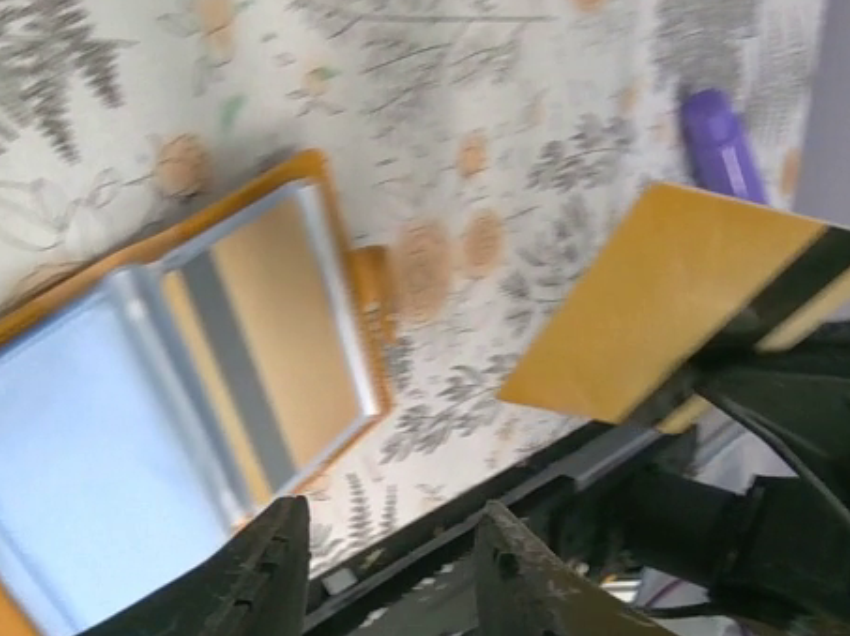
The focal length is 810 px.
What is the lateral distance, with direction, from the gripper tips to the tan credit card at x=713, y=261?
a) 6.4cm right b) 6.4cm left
a
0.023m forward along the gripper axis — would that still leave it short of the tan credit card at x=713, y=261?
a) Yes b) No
a
